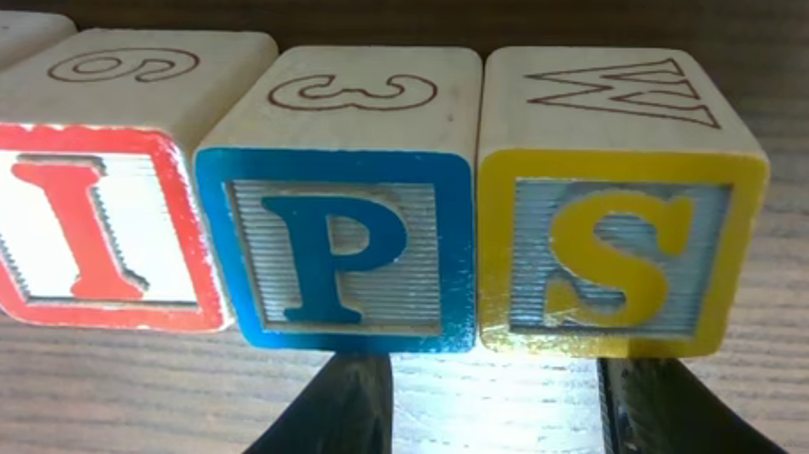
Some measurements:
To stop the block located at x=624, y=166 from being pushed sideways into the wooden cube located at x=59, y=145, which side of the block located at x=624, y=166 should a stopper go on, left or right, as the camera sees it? Left
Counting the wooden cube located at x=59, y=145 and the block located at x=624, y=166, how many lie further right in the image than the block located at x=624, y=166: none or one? None
